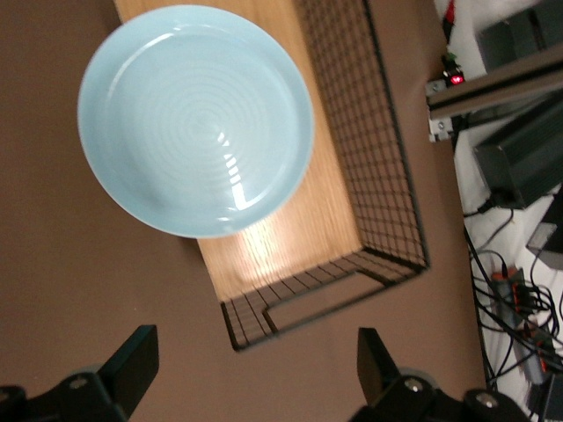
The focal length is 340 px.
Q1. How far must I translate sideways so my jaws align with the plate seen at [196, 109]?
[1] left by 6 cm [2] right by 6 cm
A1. [1]

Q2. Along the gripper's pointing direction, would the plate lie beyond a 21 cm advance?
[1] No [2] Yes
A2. [1]

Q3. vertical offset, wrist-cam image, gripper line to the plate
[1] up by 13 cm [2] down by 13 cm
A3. [1]

